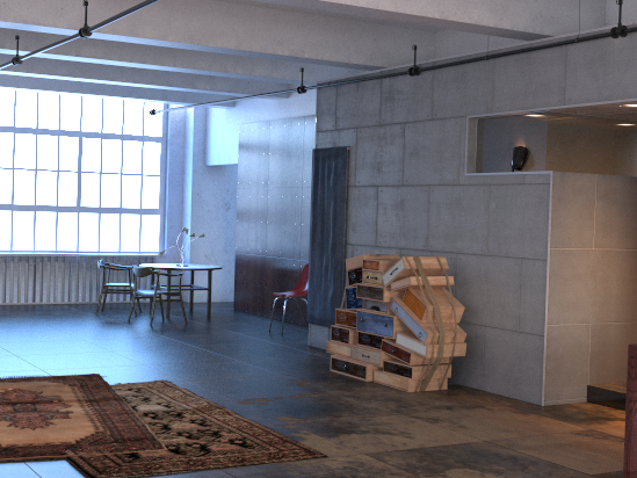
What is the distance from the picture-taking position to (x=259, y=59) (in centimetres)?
1348

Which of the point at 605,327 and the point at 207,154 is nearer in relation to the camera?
the point at 605,327

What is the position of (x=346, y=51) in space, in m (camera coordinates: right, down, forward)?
(0.32, -2.19, 12.01)

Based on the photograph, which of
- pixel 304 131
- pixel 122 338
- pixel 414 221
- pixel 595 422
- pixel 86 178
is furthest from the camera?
pixel 86 178

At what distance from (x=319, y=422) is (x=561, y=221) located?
2964 mm

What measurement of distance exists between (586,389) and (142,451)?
178 inches

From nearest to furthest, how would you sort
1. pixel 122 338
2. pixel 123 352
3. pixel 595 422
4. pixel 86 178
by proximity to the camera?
pixel 595 422
pixel 123 352
pixel 122 338
pixel 86 178

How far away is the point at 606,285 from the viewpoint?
970 centimetres

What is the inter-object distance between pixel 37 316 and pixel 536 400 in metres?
8.81

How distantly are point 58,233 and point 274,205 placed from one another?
13.9ft

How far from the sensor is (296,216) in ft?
51.2

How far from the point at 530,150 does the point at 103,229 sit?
10450 millimetres

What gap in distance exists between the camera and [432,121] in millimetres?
10909

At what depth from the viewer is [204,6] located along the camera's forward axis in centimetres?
1111

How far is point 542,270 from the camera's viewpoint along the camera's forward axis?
9391mm

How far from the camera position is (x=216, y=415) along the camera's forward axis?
835 cm

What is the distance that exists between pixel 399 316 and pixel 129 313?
736 cm

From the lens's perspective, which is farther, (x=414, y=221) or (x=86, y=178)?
(x=86, y=178)

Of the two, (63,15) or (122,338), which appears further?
(122,338)

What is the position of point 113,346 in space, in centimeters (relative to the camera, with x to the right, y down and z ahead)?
(-249, 130, 1250)

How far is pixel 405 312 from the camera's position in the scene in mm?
10000

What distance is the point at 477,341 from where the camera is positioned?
10.2 metres

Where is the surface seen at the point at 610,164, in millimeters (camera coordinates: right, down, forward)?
(2839, -727, 9944)
